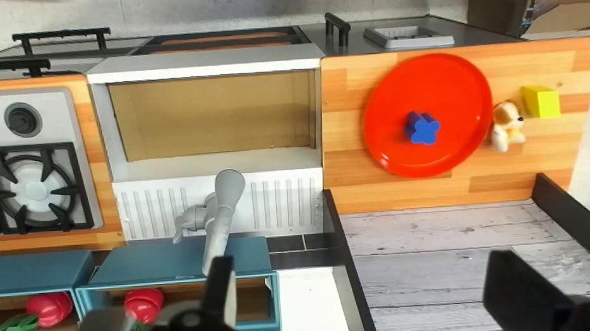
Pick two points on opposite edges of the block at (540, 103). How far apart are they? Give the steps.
Real size ≈ 4.5 cm
Edges: (540, 86), (540, 118)
Apparent size = 118 - 86 = 32 px
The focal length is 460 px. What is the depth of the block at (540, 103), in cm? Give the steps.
Depth = focal length * real size / apparent size = 460 * 4.5 / 32 = 64.7 cm
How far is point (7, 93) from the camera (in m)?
0.65
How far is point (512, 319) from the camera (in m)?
0.14
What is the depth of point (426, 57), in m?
0.63
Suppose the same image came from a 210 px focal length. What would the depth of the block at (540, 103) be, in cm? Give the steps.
Depth = focal length * real size / apparent size = 210 * 4.5 / 32 = 29.5 cm
